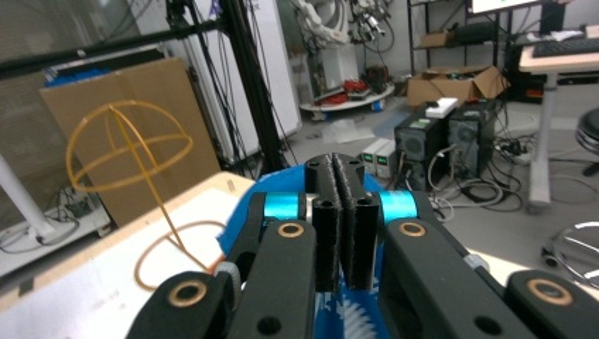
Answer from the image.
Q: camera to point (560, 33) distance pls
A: 1.3 meters.
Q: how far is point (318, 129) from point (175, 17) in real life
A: 1.8 meters.
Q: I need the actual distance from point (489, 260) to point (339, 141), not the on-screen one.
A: 2.1 meters.
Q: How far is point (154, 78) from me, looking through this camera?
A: 1.8 meters.
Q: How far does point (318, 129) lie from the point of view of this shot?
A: 2.8 meters.
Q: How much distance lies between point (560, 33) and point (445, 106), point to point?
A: 0.5 meters.
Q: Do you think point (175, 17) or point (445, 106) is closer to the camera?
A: Point (175, 17).
